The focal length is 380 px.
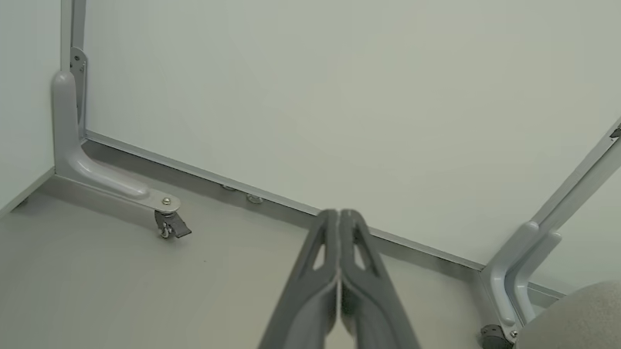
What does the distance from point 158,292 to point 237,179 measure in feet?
0.89

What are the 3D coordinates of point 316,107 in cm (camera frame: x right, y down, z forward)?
(1.3, -12.1, 70.6)

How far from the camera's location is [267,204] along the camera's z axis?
90.5 centimetres

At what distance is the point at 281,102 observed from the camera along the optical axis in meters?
0.70

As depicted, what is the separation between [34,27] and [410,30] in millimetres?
530

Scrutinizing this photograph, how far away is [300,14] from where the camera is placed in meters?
0.63

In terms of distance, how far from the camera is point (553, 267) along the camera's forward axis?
87.0 centimetres

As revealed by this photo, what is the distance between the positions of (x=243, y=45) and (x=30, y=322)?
52.6 centimetres

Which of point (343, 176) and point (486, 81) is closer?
point (486, 81)

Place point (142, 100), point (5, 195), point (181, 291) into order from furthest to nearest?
1. point (142, 100)
2. point (181, 291)
3. point (5, 195)

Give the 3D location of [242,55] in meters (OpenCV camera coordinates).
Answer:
(-0.113, -0.201, 0.667)

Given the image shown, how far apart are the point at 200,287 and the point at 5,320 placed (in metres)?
0.27

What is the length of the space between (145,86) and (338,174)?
1.298 feet

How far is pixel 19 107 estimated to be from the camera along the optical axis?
51.7 cm

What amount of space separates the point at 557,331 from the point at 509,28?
500 millimetres

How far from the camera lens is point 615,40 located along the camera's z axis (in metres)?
0.61

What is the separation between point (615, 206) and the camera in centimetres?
77.1

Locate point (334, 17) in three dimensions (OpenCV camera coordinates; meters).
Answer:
(0.041, -0.252, 0.626)

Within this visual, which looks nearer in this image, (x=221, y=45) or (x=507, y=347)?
(x=221, y=45)

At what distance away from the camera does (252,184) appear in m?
0.80

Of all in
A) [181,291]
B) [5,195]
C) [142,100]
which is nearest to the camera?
[5,195]

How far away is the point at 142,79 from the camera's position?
70.0 cm

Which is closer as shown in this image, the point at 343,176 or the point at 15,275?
the point at 15,275
